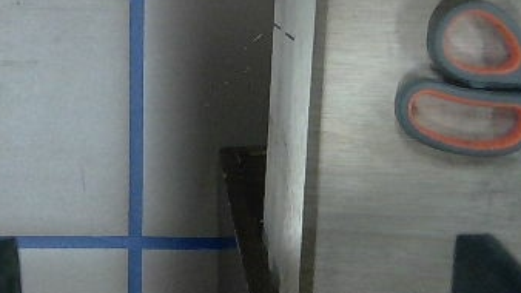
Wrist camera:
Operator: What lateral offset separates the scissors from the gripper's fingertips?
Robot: Estimate: 15 cm to the right.
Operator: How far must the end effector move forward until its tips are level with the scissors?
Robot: Around 21 cm forward.
